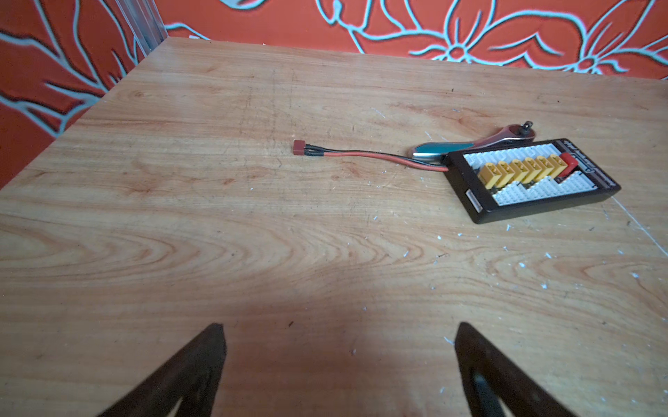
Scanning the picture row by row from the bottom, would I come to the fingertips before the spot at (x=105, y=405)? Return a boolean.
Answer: False.
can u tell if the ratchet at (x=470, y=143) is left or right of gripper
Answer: Right, as far as I can tell.
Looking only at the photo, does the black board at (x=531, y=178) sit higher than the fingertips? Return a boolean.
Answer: True.
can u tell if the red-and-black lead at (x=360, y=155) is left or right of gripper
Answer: Right, as far as I can tell.
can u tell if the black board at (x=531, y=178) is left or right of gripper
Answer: Right, as far as I can tell.
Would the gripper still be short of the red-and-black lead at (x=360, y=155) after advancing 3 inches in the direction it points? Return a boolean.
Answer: true
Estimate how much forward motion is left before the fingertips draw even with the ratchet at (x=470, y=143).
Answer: Something like 7.4 inches.
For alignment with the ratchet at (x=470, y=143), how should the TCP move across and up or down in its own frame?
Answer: You'd move 5.6 inches right and 1.1 inches up.
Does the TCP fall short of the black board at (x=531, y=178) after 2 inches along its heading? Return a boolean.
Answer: true
